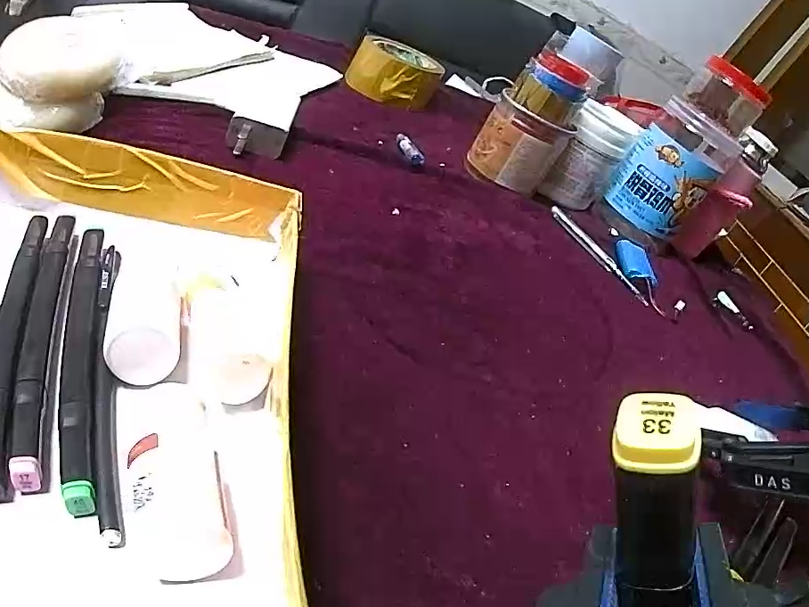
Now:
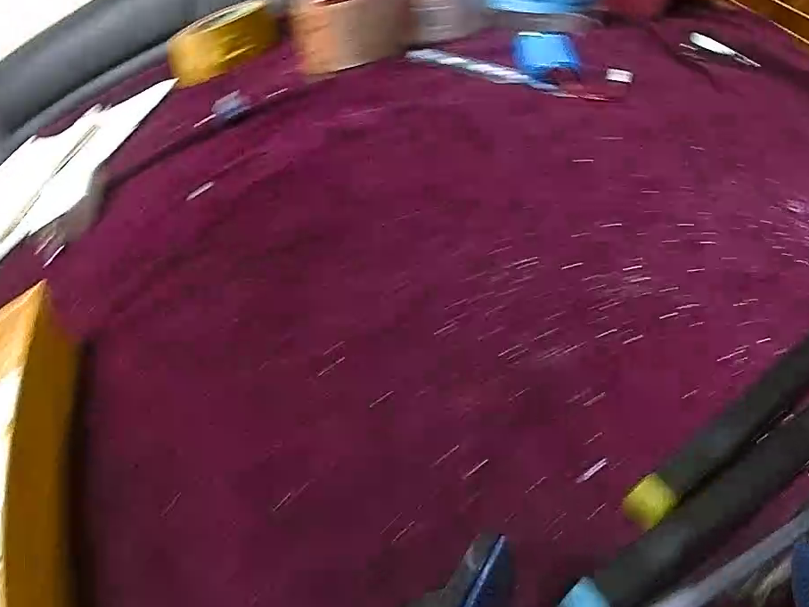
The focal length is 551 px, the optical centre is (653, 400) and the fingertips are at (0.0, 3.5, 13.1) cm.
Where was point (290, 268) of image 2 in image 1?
[475, 327]
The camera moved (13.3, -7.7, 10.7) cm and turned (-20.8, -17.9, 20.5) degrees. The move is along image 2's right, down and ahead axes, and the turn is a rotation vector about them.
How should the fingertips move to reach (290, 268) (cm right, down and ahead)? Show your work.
In image 1: (475, 327)
Lens distortion: too large to triangulate
Depth ≈ 20.6 cm
Right of the camera ≈ -16.5 cm
Down from the camera ≈ -6.0 cm
From the fingertips = (right, down, depth) - fingertips = (-16.5, -6.0, 20.6) - (0.0, 3.5, 13.1) = (-16.5, -9.5, 7.5) cm
Would the fingertips close on that exact spot? no
